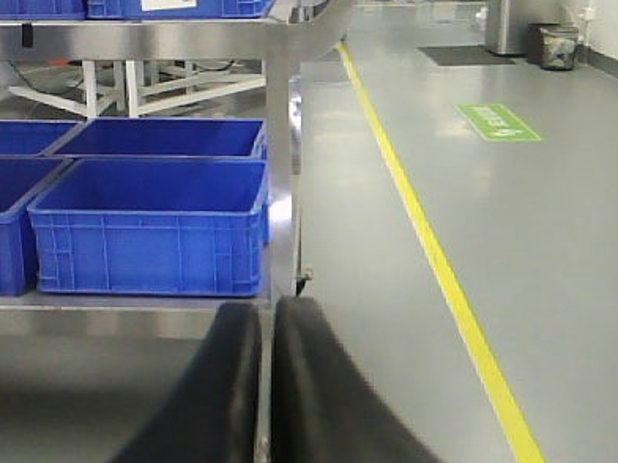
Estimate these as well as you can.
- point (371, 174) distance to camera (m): 3.16
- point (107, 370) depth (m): 1.85
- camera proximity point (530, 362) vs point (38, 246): point (38, 246)
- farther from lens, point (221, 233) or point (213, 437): point (221, 233)
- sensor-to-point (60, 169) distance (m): 1.55
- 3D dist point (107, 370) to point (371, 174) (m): 1.60
